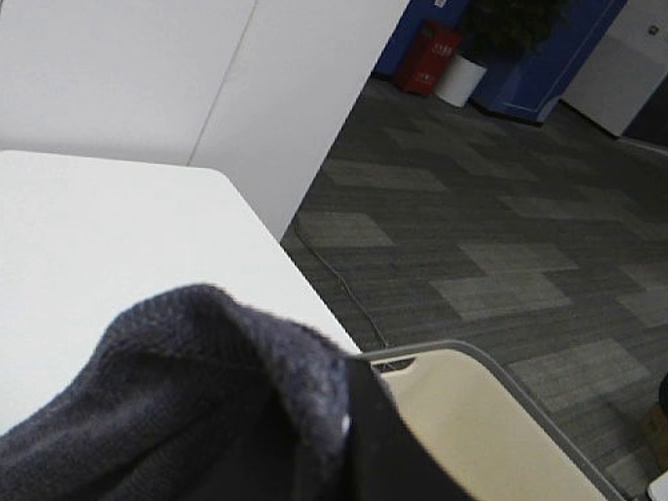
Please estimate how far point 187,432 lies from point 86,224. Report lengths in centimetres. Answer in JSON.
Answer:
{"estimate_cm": 91.9}
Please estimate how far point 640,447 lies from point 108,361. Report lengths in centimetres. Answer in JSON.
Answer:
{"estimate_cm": 301.4}
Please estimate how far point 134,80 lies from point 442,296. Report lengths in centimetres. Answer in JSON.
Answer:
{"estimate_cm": 214.5}
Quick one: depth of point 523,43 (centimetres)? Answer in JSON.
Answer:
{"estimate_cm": 572.1}
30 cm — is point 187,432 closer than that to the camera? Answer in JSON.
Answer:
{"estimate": true}
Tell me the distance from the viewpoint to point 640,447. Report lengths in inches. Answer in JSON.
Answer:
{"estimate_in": 107.7}
